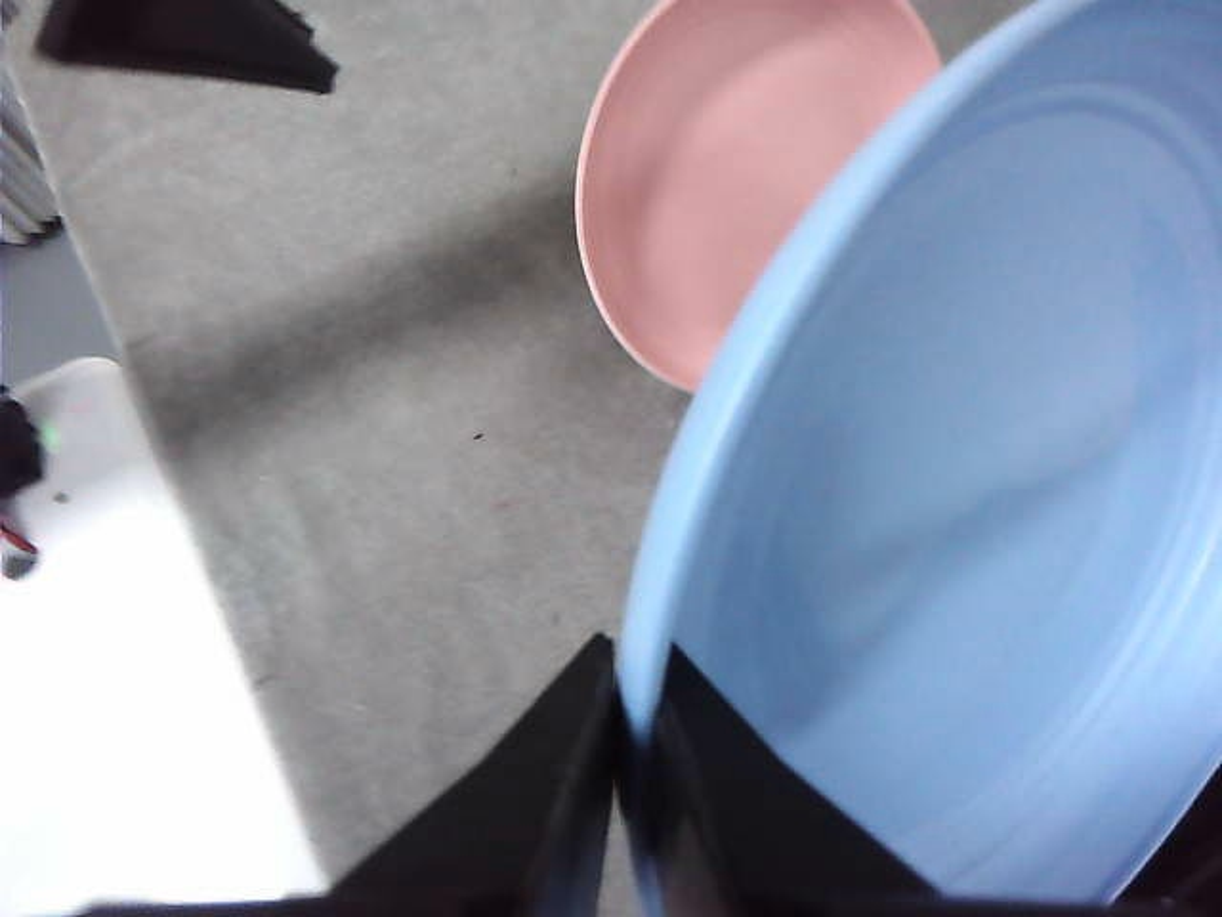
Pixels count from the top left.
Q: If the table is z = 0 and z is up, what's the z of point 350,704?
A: roughly 0.0 centimetres
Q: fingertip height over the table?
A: roughly 29.0 centimetres
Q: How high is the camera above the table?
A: roughly 41.5 centimetres
